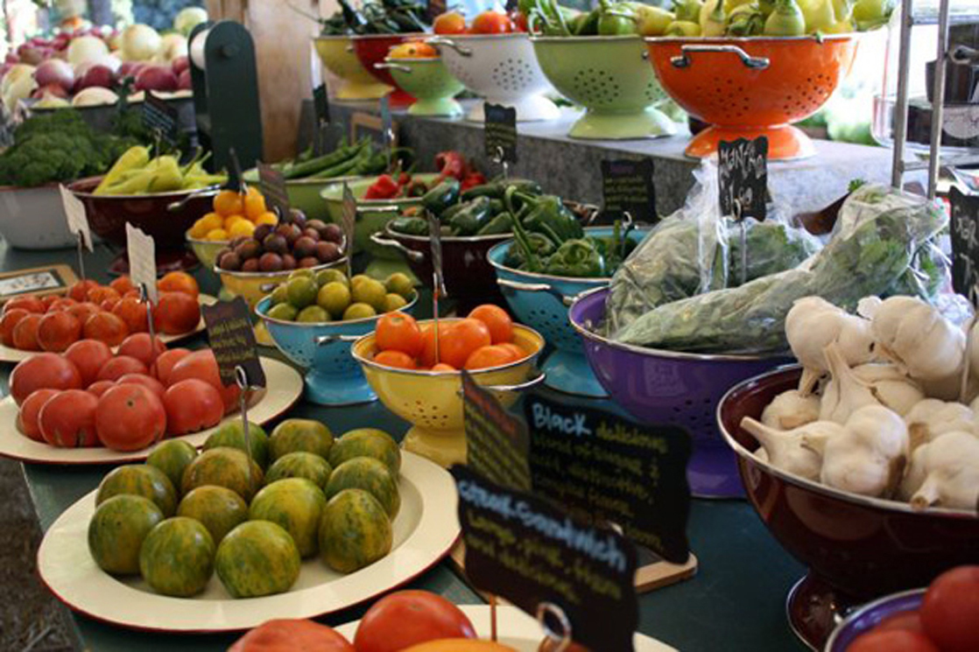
Input: Please check if the green colander located at 606,85's width goes beyond 0.3 feet.
Output: yes
Input: What's your best estimate of how long the plastic produce bag located at 827,276 is? Roughly is fine.
Output: approximately 1 foot
